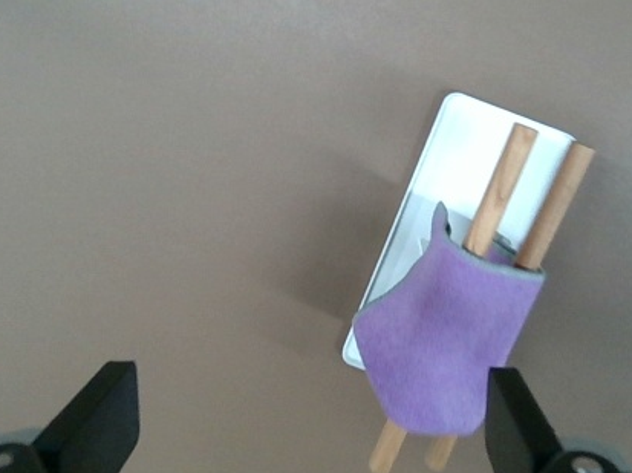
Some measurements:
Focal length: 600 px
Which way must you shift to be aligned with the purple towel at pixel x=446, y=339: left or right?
Right!
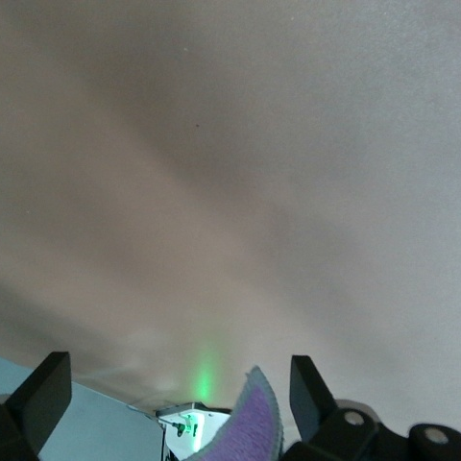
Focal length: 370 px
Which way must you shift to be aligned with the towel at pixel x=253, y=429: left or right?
Right!
